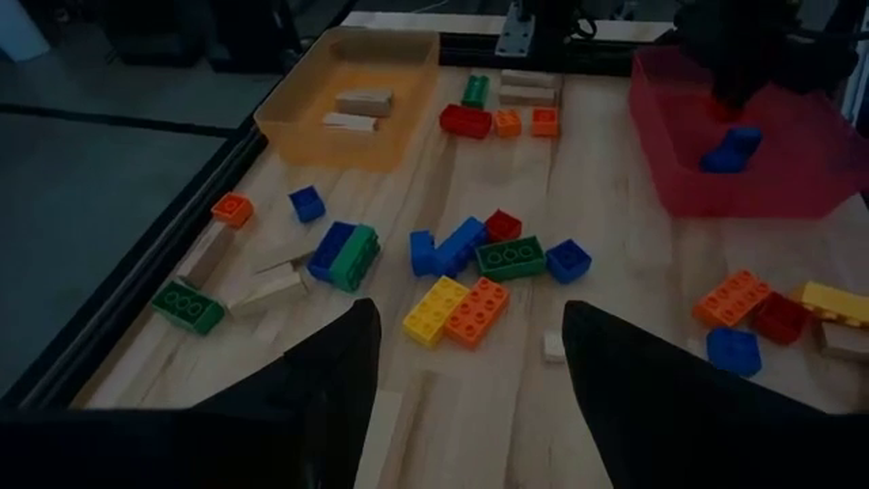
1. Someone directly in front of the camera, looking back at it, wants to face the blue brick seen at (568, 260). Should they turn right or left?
left
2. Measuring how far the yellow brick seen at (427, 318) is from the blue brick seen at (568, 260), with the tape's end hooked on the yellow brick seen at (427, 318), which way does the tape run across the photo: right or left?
right
